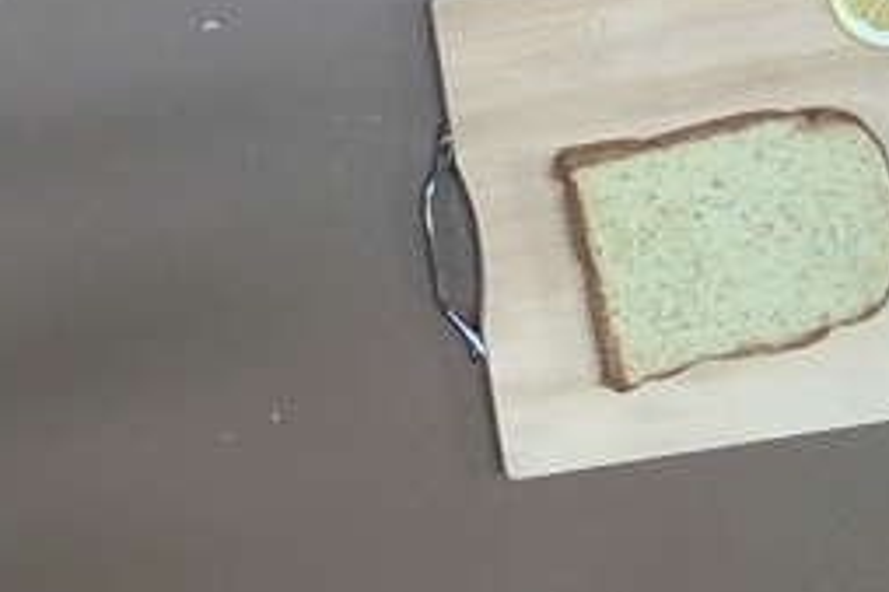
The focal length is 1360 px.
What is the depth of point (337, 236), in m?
0.64
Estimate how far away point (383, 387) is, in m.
0.66
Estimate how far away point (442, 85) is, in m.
0.62
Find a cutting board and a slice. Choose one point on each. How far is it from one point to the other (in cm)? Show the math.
Cutting board: at (642, 47), depth ≈ 60.9 cm
Slice: at (743, 232), depth ≈ 60.7 cm
Offset across the image ≈ 9.5 cm
Depth offset = 60.9 − 60.7 = 0.2 cm
Distance = √(offset across the image² + depth offset²) = √(9.5² + 0.2²) = 9.5 cm
